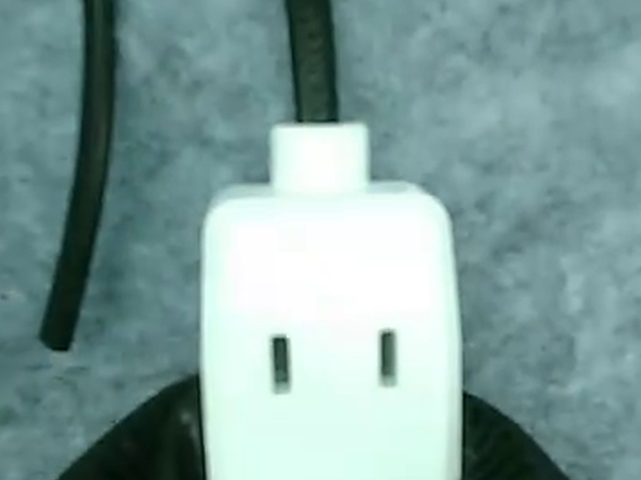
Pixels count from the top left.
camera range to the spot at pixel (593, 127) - 96 mm
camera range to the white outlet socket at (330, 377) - 92 mm
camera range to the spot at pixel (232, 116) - 97 mm
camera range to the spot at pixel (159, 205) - 102 mm
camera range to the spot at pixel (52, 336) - 106 mm
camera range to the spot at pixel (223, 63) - 94 mm
